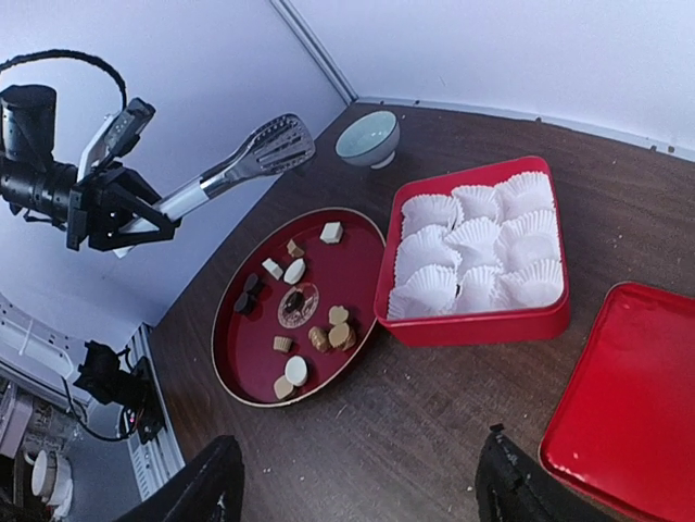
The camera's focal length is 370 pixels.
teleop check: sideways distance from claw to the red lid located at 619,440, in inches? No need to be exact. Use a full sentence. The off-center distance of the red lid located at 619,440 from the gripper centerline is 8 inches right.
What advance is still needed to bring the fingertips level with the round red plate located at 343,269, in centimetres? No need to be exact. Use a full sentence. Along the tool axis, the round red plate located at 343,269 sits beyond the tool tip by 38 centimetres.
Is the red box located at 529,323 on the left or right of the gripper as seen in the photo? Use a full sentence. In the photo, the red box located at 529,323 is found to the right of the gripper.
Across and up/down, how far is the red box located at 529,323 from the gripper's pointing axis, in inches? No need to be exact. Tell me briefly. It's 6 inches right and 3 inches down.
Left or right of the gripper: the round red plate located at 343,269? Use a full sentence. The side of the gripper that the round red plate located at 343,269 is on is the left.
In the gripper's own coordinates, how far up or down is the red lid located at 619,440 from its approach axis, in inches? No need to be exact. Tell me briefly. The gripper should go 5 inches down.
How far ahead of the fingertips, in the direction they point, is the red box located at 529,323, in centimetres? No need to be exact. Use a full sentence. The forward offset of the red box located at 529,323 from the gripper's fingertips along the approach axis is 17 centimetres.
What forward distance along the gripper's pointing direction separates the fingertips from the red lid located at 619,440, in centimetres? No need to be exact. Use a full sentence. The axial distance from the jaws to the red lid located at 619,440 is 8 centimetres.
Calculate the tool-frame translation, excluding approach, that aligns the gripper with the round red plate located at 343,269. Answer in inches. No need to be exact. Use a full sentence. It's 1 inch left and 5 inches down in the gripper's frame.
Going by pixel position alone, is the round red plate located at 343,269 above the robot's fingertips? Yes.
